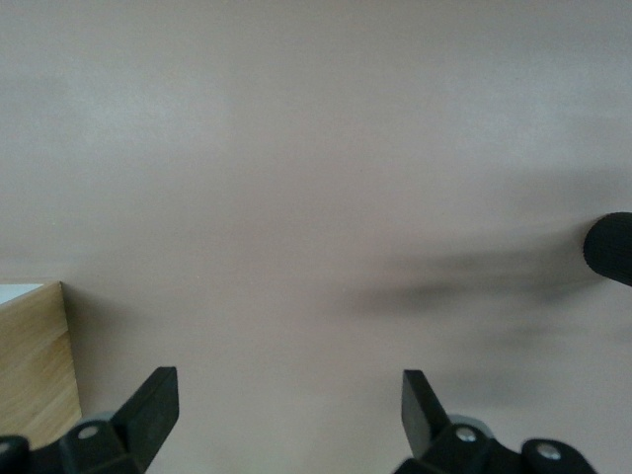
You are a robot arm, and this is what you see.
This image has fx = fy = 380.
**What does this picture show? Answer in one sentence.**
Two black gripper fingers reach in from the bottom edge over a plain pale surface, with part of a wooden object at the left and the rounded end of a black object at the right.

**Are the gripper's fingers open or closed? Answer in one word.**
Open

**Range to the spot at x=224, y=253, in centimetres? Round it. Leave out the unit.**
54

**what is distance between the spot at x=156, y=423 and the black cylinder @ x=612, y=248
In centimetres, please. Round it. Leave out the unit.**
58

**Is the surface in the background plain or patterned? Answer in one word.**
Plain

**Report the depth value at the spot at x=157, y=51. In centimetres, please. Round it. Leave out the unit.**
48

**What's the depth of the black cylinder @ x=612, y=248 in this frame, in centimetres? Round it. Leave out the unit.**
50

